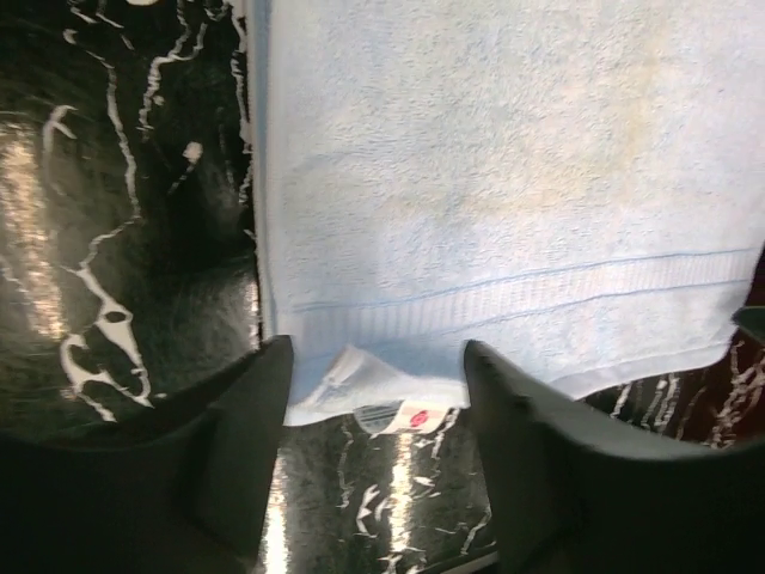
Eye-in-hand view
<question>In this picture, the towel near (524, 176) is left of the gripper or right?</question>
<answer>right</answer>
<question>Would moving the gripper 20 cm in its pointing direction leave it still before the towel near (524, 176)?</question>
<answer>no</answer>
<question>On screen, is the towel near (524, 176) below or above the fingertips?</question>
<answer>above</answer>
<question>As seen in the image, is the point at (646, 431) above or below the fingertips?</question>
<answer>below</answer>
